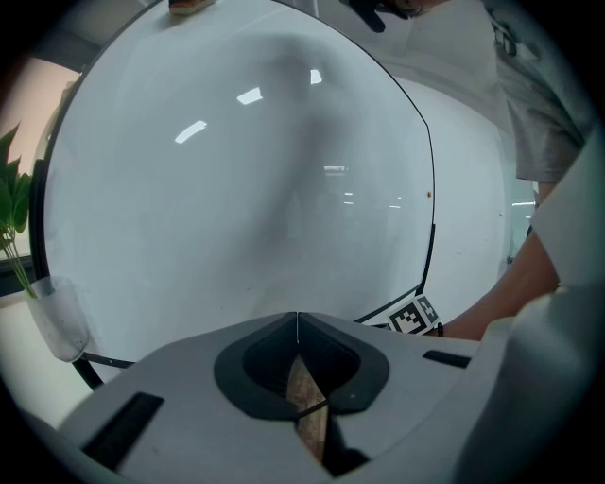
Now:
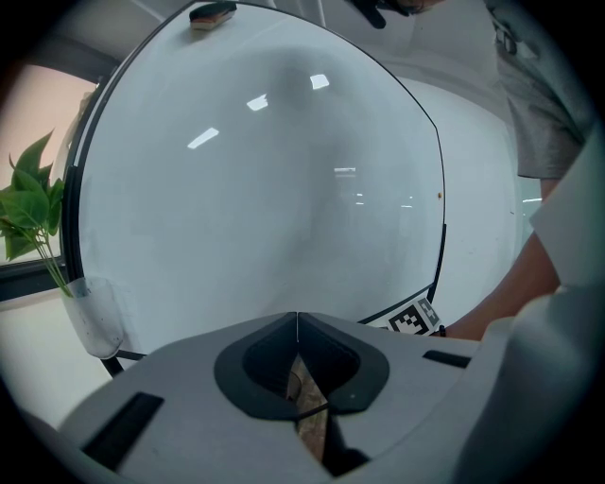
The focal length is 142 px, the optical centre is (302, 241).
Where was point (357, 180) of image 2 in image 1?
[347, 178]
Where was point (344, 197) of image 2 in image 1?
[333, 195]
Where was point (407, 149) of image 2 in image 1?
[400, 150]
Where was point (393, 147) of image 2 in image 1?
[386, 147]
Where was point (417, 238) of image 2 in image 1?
[406, 239]
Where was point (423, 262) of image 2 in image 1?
[411, 263]
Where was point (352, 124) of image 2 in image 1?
[344, 121]
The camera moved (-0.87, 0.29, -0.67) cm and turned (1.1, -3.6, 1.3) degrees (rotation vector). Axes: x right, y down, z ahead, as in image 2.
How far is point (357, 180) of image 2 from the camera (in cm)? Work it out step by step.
Same point in image 1: (347, 178)
Lens distortion: too large to triangulate
Depth by eye ≈ 26.3 cm
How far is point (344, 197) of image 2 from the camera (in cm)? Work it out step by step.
Same point in image 1: (333, 195)
Lens distortion: small
With the camera's turn undone = (333, 195) rotated by (-1.1, 3.6, -1.3) degrees = (341, 197)
Disparity in x = 341 - 344 = -3 px, too small to triangulate
Depth by eye ≈ 25.4 cm
